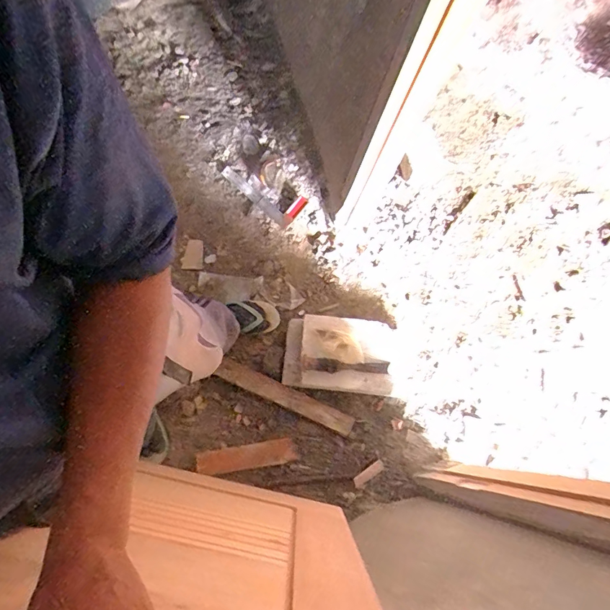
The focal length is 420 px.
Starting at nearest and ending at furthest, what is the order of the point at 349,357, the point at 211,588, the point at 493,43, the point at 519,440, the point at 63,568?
the point at 63,568 → the point at 211,588 → the point at 349,357 → the point at 519,440 → the point at 493,43

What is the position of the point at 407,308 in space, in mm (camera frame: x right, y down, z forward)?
(331, 10, 1365)

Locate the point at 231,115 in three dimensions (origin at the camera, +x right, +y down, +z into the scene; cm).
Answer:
(-25.2, -65.4, 145.9)

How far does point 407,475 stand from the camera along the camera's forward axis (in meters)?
1.172

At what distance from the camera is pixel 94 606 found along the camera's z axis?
0.288m

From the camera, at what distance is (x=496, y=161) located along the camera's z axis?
4.829ft

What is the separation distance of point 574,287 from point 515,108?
0.647 m

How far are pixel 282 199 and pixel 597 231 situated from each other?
3.503ft

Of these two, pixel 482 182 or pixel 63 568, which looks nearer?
pixel 63 568

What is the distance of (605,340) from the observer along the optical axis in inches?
53.67

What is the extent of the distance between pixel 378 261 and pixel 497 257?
403 mm

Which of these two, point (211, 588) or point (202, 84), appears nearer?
point (211, 588)

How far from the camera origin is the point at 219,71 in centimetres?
153.1

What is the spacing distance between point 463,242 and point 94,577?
4.483 ft

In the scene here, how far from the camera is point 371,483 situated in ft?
3.896

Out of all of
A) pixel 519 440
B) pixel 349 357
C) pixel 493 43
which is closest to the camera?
pixel 349 357

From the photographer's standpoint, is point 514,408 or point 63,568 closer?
point 63,568

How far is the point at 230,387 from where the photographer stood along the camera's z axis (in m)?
1.287

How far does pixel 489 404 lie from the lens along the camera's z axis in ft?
4.203

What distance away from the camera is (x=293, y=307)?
1363 mm

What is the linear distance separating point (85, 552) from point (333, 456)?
3.231ft

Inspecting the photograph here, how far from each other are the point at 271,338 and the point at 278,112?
81.6 cm

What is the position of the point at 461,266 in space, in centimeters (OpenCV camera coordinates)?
(51.3, -12.7, 139.3)
